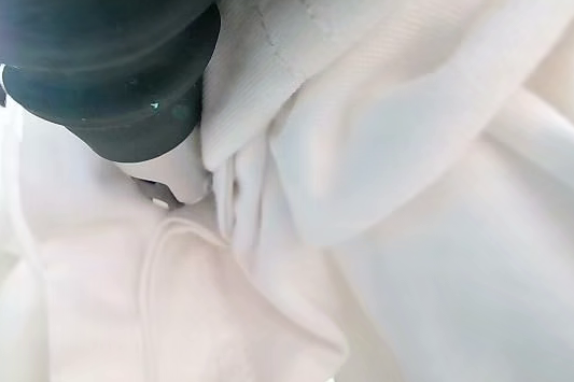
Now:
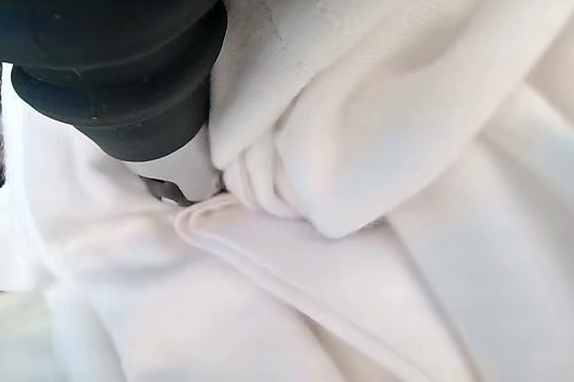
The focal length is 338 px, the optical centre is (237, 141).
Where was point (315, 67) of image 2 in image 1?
moved
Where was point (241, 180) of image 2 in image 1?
moved
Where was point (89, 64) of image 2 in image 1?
on the gripper
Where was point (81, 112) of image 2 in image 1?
on the gripper
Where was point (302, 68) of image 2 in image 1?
moved
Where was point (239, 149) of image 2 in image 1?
moved
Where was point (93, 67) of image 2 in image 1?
on the gripper
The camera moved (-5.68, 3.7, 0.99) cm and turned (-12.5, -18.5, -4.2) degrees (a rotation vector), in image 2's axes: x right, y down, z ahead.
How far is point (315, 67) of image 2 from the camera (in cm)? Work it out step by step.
In image 1: it moved, so can't triangulate
Estimated depth ≈ 5.9 cm
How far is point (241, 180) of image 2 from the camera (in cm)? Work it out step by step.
In image 1: it moved, so can't triangulate
Estimated depth ≈ 8.4 cm
